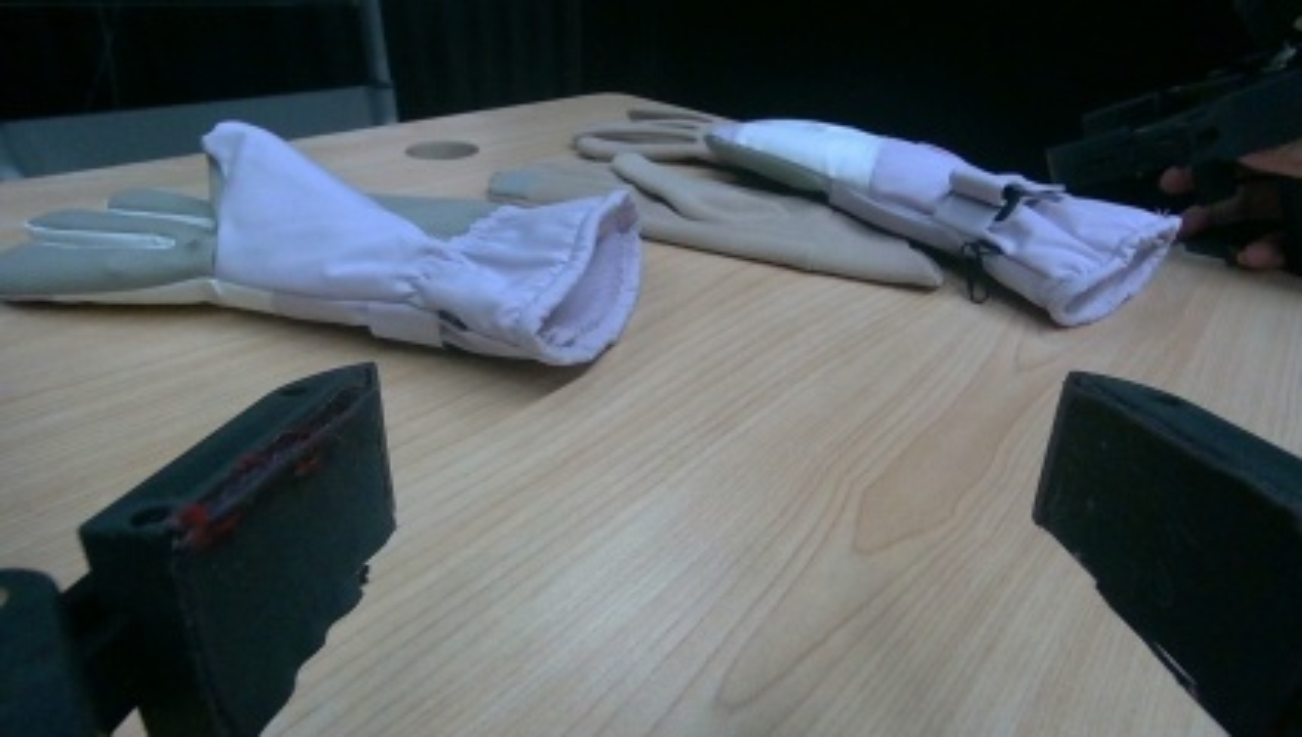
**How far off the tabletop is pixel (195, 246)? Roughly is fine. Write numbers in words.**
one inch

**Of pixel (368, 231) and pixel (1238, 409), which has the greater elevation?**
pixel (368, 231)

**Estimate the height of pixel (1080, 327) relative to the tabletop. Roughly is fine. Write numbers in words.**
zero inches

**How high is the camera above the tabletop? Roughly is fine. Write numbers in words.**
five inches

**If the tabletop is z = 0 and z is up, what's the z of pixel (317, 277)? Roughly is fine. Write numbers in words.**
one inch

